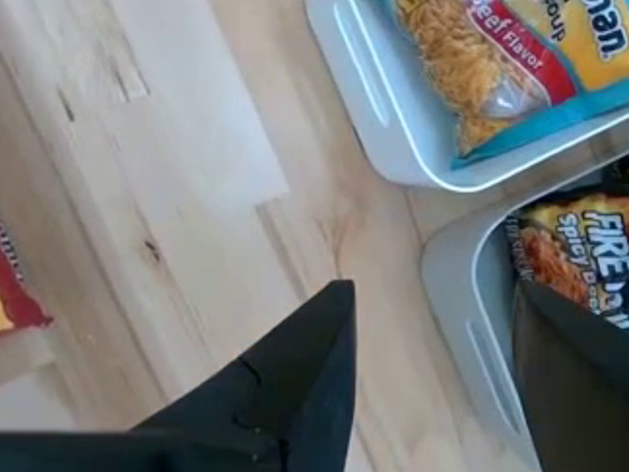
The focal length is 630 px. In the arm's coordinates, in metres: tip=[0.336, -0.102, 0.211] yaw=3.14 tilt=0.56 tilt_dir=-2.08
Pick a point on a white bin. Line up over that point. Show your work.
White bin: at (468, 267)
Spot straight below the gripper: (275, 289)
Offset right in the image ≈ 0.074 m
Offset up in the image ≈ 0.011 m
Image right, in the arm's axes = (cos(yaw), sin(yaw)) = (cos(3.14), sin(3.14)) = (-1.000, 0.002)
Image up, in the arm's axes = (-sin(yaw), cos(yaw)) = (-0.002, -1.000)
Move = offset right × image right + offset up × image up = 0.074 × (-1.000, 0.002) + 0.011 × (-0.002, -1.000) = (-0.074, -0.011) m
Goal = tip + move = (0.336, -0.102) + (-0.074, -0.011) = (0.262, -0.113) m
Distance to move = √((-0.074)² + (-0.011)²) = 0.075 m
Lined up before moving (within 0.02 m)? 0.075 ≥ 0.02, so no
